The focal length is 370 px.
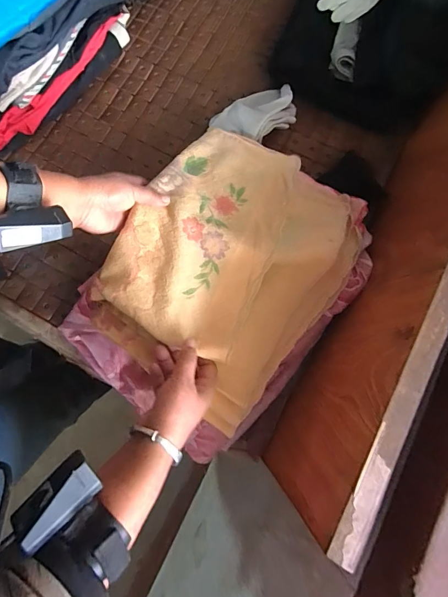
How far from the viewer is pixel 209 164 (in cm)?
52.1

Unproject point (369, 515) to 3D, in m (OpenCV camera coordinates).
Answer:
(0.121, 0.181, 0.363)

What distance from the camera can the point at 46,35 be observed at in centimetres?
44.8

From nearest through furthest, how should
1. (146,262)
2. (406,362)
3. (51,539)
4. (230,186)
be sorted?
(51,539)
(406,362)
(146,262)
(230,186)

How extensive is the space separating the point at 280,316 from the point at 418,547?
0.814 feet

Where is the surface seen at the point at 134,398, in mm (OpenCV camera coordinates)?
(-121, 128, 497)

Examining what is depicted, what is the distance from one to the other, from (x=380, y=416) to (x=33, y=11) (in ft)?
1.88

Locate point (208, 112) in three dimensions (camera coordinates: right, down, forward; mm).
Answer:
(-28, -331, 611)

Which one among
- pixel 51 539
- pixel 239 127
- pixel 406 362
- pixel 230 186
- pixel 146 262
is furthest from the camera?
pixel 239 127

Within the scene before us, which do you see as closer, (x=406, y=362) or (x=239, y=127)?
(x=406, y=362)

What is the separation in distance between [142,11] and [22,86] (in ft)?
1.01

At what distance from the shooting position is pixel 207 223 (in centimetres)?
47.6

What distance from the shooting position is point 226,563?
66.3cm

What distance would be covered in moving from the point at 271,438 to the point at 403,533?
222 millimetres

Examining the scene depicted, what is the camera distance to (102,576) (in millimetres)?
313

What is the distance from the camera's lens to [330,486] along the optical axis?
39.7 centimetres

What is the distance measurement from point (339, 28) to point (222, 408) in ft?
2.11

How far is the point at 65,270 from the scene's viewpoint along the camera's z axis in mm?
558

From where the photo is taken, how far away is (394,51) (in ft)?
1.84

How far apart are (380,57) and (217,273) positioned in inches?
17.73

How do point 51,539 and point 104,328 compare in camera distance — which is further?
point 104,328

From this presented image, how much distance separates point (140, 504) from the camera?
13.23 inches
